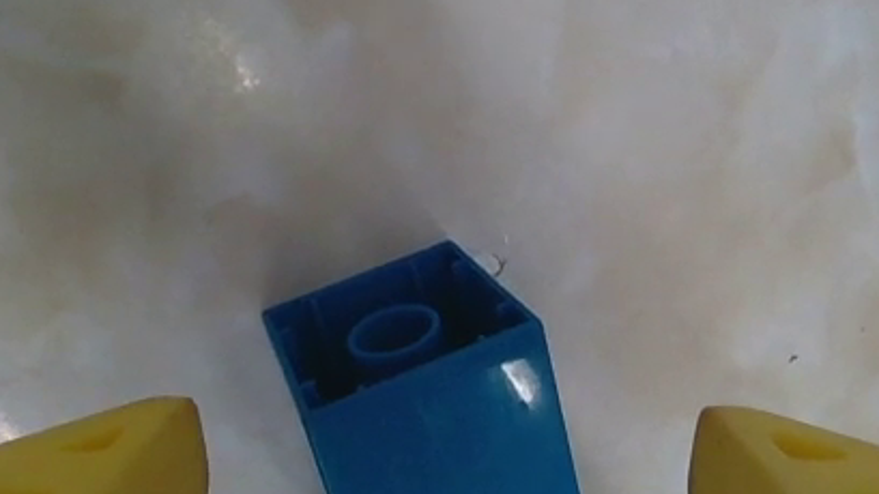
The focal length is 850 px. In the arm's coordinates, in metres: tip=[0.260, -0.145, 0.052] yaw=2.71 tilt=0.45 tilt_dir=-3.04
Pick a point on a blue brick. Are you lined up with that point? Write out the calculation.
Blue brick: pixel (428, 415)
Spot straight below the gripper: (420, 405)
Error right in the picture ≈ 0.000 m
Error up in the picture ≈ -0.001 m
Picture right, in the arm's axes = (cos(yaw), sin(yaw)) = (cos(2.71), sin(2.71)) = (-0.908, 0.418)
Picture up, in the arm's axes = (-sin(yaw), cos(yaw)) = (-0.418, -0.908)
Move = error right * picture right + error up * picture up = 0.000 * (-0.908, 0.418) + (-0.001) * (-0.418, -0.908) = (0.000, 0.001) m
Goal = tip + move = (0.260, -0.145) + (0.000, 0.001) = (0.260, -0.144) m
Distance to move = sqrt(0.000^2 + 0.001^2) = 0.001 m
Lined up (within 0.02 m)? 0.001 < 0.02, so yes
